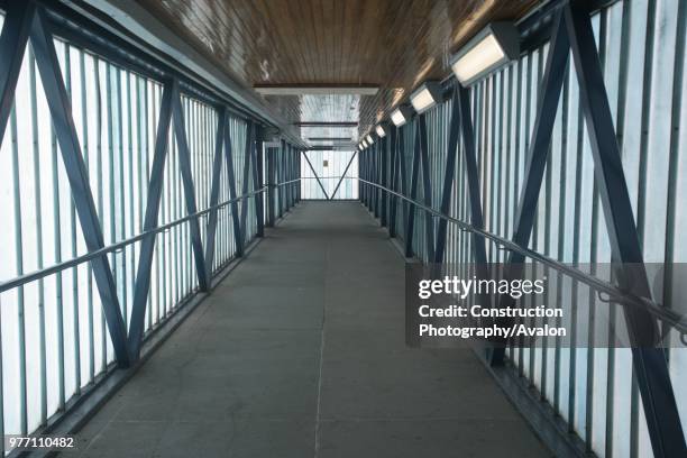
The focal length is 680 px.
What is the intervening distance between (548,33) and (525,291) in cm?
188

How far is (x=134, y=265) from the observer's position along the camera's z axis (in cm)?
632

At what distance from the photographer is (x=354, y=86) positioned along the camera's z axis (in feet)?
30.6

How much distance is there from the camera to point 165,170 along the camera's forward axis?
7723mm

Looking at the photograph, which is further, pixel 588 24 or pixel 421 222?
pixel 421 222

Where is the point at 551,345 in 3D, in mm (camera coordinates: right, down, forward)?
(1392, 777, 4543)

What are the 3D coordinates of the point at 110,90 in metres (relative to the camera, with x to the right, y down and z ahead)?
(-1.97, -1.17, 5.75)

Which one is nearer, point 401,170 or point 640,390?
point 640,390

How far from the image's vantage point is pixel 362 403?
486 cm

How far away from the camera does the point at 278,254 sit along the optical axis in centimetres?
1265

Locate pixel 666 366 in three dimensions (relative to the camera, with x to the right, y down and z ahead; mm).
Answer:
(1358, 578, 2859)

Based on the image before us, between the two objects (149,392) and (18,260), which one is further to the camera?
(149,392)

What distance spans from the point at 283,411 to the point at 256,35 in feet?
10.4

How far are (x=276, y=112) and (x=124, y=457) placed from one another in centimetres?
986

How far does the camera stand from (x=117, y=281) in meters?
5.93

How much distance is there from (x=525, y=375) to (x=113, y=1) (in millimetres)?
3903

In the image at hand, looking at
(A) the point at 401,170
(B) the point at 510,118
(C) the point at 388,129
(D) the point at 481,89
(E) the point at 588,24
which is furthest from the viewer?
(C) the point at 388,129

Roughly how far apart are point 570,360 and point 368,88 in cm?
595

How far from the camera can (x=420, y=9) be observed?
4812mm

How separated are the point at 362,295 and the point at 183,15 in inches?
183

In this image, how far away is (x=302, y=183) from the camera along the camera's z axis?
33.3 metres

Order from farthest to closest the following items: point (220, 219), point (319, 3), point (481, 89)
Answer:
point (220, 219)
point (481, 89)
point (319, 3)

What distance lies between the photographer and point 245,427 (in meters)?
4.44
